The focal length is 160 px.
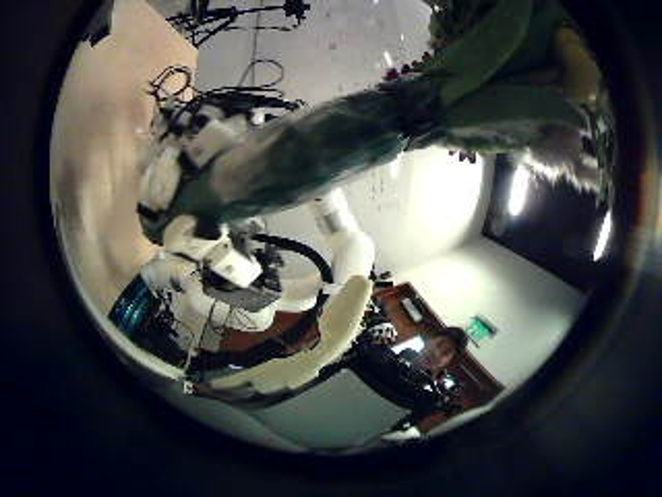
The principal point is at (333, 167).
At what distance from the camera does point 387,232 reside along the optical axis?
1.285 metres

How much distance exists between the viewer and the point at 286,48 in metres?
0.916

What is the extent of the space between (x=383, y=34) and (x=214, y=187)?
151.0 cm

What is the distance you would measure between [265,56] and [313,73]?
1.221ft

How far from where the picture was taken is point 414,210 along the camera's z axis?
1.287m

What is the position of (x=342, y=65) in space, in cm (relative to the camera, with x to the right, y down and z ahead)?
(6.5, -73.3, 99.5)

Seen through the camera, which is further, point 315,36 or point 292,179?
point 315,36

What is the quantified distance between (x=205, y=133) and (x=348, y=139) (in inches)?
3.16

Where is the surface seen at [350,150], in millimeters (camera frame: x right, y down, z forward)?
(5, -5, 47)

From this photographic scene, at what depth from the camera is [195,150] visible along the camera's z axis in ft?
0.219

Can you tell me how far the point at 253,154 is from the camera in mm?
50

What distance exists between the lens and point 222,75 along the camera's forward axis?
879 mm

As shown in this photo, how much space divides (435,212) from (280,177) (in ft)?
5.531

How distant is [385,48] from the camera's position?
1.012m

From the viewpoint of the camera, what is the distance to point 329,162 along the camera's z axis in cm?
4.8

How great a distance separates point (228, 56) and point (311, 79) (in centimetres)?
67.2

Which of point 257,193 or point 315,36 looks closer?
point 257,193

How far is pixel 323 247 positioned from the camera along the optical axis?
4.097 ft

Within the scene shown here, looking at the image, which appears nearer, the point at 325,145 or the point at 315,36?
the point at 325,145

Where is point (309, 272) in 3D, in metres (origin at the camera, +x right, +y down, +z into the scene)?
(-0.216, 0.938, 1.238)
